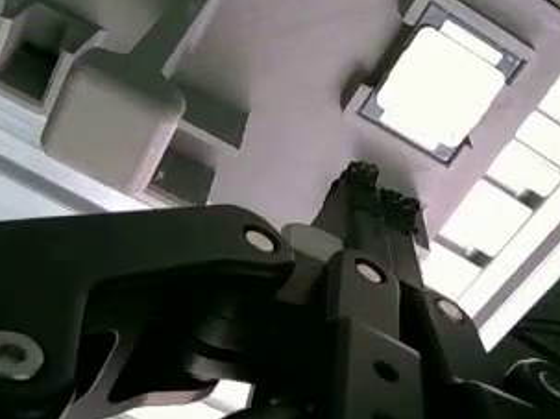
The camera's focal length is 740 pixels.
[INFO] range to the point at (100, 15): 317 millimeters
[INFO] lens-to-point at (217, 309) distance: 110 millimeters
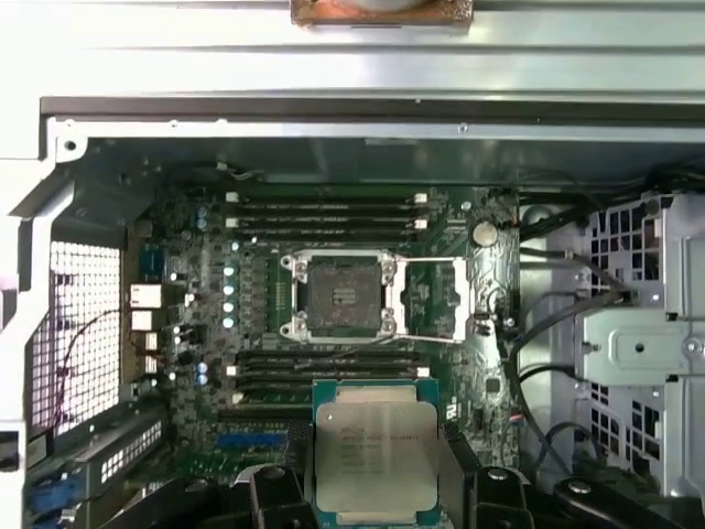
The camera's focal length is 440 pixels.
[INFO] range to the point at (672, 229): 277 millimeters
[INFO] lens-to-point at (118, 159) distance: 242 millimeters
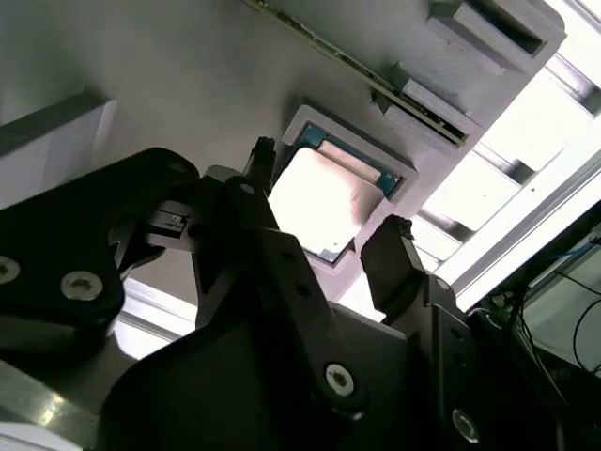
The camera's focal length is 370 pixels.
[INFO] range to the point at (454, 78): 145 millimeters
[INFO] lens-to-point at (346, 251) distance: 180 millimeters
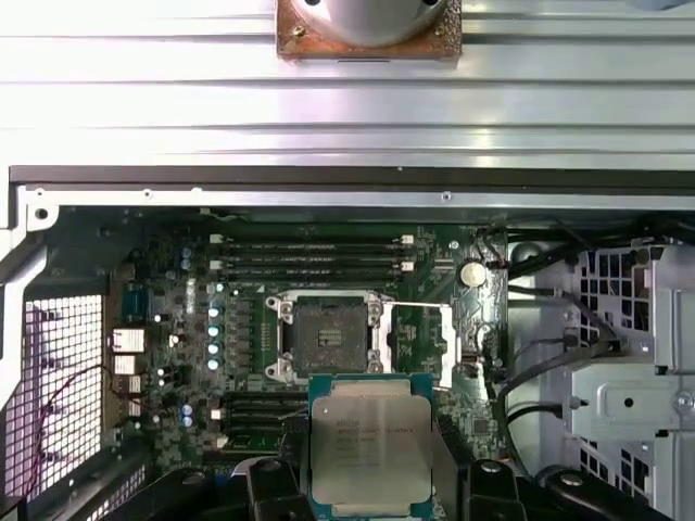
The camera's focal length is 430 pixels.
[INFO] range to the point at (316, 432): 151 millimeters
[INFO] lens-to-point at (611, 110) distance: 372 millimeters
